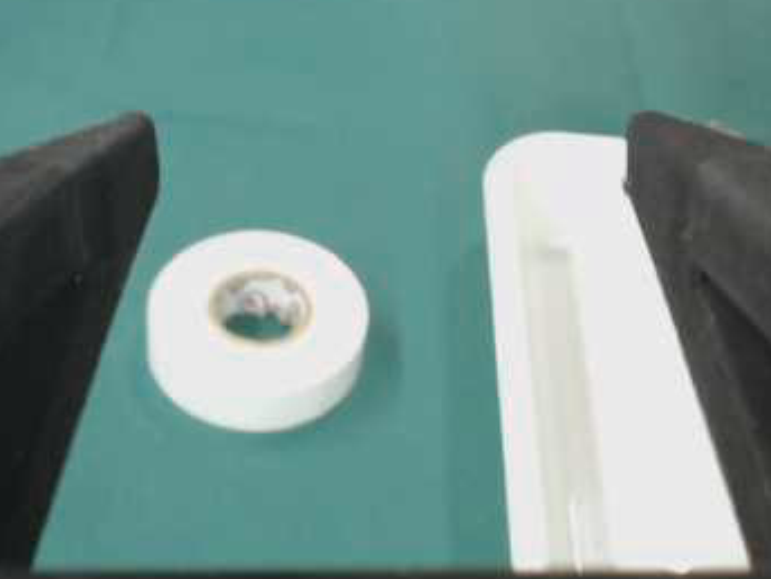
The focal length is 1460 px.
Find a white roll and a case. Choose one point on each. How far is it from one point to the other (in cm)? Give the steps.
White roll: pixel (258, 378), depth ≈ 46.7 cm
Case: pixel (579, 434), depth ≈ 48.4 cm
Gap across the image ≈ 10.7 cm
Depth gap = 48.4 − 46.7 = 1.7 cm
Distance = √(gap across the image² + depth gap²) = √(10.7² + 1.7²) = 10.8 cm
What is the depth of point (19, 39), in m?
0.616
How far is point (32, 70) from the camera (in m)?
0.601
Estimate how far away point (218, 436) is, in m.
0.467
